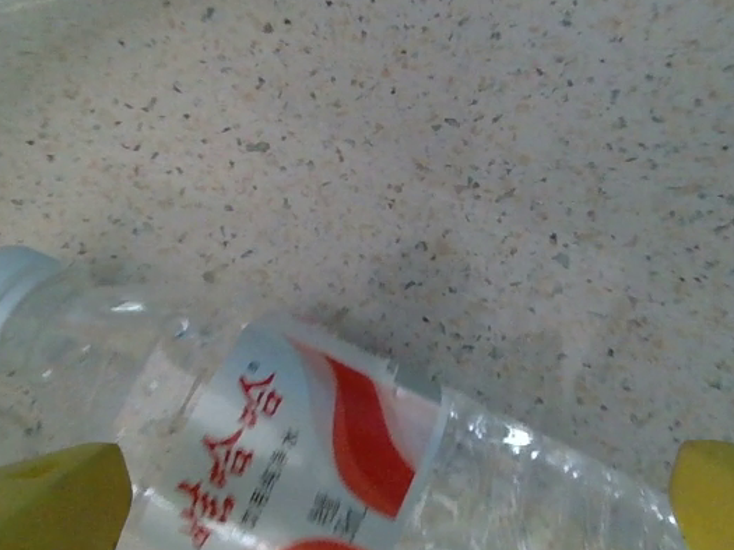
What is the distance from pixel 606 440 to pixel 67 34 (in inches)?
8.46

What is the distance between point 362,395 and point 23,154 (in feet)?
0.474

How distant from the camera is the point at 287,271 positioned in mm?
173

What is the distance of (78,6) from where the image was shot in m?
0.180

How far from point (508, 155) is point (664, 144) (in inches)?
1.89

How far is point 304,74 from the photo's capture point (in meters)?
0.173

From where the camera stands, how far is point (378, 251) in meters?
0.171

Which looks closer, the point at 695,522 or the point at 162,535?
the point at 695,522

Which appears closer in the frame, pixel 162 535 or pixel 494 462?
pixel 162 535

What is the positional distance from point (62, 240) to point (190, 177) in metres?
0.047

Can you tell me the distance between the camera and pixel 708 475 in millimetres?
82

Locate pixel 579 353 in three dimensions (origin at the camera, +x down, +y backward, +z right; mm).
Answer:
(24, -165, 65)

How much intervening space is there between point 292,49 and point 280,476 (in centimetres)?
12.9

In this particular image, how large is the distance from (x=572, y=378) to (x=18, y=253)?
15.9cm

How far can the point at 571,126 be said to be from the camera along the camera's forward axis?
0.165 metres

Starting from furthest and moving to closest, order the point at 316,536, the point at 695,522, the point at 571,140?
the point at 571,140
the point at 316,536
the point at 695,522

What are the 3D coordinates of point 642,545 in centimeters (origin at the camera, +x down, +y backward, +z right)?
(8.2, -16.3, 8.4)

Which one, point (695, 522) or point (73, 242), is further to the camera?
point (73, 242)

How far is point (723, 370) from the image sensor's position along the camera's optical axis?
16.1cm

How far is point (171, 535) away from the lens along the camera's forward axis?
11.3 cm

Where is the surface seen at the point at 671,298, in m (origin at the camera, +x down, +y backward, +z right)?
(0.007, -0.162, 0.093)

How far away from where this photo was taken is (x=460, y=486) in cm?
16.8

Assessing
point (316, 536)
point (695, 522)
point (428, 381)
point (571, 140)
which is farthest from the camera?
point (571, 140)
